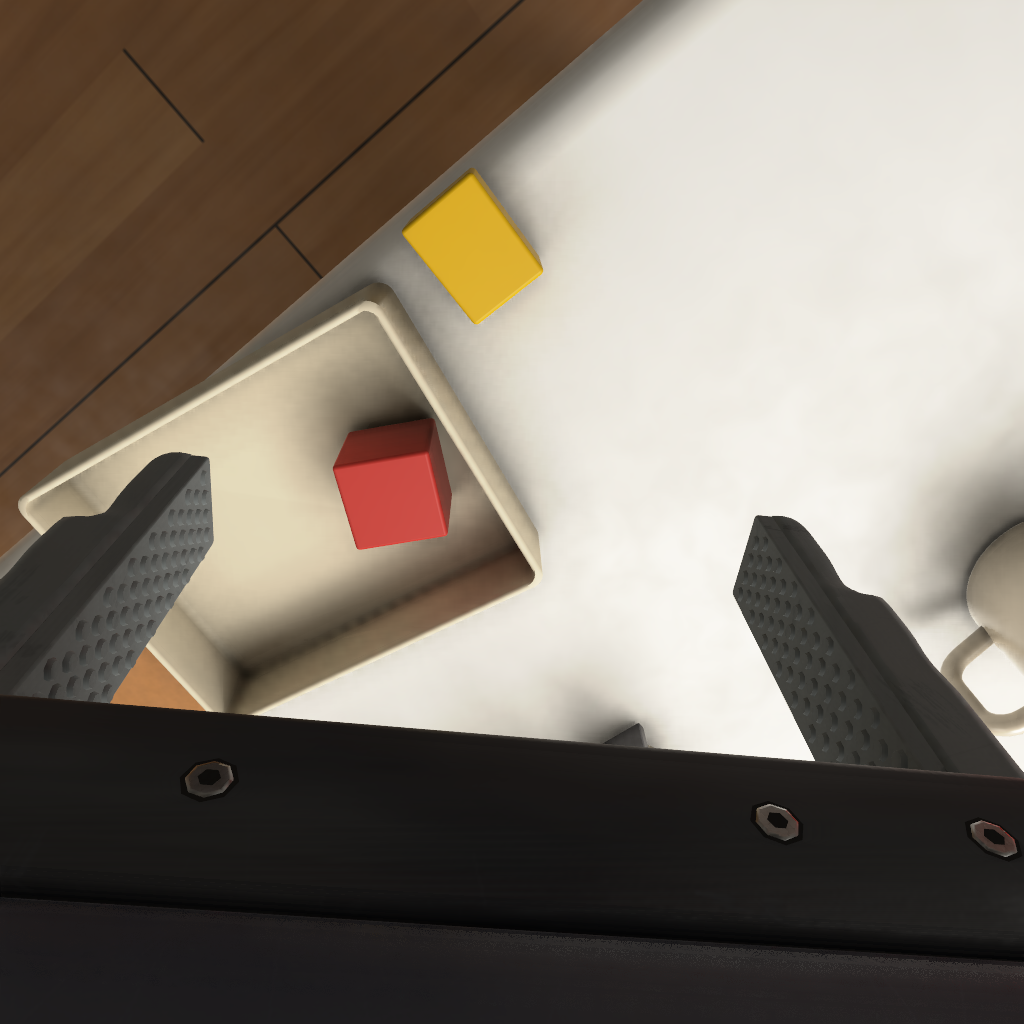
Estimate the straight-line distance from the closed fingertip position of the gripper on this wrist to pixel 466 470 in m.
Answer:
0.24

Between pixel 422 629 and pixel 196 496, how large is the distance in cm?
26.5

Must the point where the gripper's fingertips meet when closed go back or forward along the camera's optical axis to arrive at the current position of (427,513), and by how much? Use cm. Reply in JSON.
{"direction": "forward", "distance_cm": 20.3}

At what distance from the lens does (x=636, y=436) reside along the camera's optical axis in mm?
404

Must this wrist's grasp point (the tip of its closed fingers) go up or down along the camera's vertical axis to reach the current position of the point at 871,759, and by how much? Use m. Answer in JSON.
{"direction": "down", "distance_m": 0.032}

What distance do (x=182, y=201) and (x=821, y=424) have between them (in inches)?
37.80

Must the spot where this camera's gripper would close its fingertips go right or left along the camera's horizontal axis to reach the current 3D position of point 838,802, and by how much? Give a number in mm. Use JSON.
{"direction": "right", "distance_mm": 37}

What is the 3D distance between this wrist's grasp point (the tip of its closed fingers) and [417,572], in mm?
275

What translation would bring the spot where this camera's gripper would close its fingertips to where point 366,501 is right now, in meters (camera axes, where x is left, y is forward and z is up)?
(0.062, 0.199, 0.008)

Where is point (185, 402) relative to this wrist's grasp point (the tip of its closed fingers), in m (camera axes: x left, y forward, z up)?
(0.138, 0.181, 0.051)

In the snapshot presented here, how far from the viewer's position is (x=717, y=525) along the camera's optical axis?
42.8cm

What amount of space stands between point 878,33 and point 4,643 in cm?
37.9

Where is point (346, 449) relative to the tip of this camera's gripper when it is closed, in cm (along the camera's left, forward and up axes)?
(7.3, 20.8, 3.3)

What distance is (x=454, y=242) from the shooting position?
0.33 meters

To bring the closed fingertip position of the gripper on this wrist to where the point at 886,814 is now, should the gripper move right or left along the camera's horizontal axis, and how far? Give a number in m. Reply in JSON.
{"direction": "right", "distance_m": 0.041}

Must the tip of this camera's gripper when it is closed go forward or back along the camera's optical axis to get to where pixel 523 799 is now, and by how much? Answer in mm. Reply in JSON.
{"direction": "back", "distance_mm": 94}

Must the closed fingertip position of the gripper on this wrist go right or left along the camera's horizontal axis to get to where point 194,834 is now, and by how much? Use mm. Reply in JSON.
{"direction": "left", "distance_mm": 19}

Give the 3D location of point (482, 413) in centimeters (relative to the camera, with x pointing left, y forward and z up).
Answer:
(1.5, 39.6, 5.0)

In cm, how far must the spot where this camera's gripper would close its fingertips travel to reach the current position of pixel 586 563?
27.9

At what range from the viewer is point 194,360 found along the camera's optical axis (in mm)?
1151
